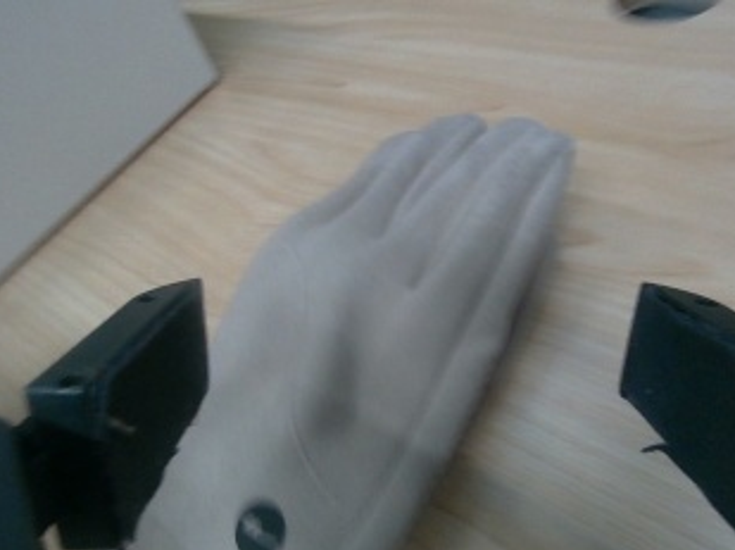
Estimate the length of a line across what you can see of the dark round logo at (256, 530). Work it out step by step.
Physical span ≈ 1.3 cm
Edge pixels: (236, 530), (284, 530)
Apparent span = 284 - 236 = 48 px
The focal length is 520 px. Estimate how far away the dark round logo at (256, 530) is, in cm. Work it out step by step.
Depth = focal length * physical span / apparent span = 520 * 1.3 / 48 = 14.1 cm
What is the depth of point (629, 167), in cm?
20.8
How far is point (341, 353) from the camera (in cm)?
16.7
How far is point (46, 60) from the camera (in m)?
0.262
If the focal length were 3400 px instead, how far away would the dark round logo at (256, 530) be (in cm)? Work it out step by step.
Depth = focal length * physical span / apparent span = 3400 * 1.3 / 48 = 92.1 cm
